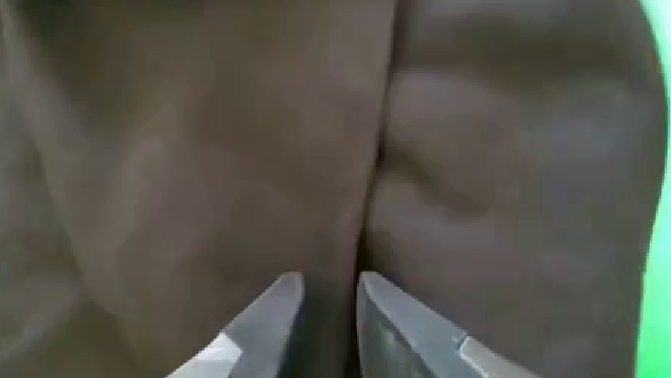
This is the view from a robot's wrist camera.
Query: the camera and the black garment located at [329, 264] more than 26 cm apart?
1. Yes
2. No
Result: 2
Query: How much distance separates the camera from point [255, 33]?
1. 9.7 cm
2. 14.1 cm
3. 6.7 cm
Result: 2
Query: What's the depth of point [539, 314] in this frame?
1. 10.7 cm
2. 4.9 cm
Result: 1
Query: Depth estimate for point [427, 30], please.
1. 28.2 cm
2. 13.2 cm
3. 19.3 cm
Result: 2
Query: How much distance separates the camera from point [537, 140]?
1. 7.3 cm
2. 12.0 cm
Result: 2
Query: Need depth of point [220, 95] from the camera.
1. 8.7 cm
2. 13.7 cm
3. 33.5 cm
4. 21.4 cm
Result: 2
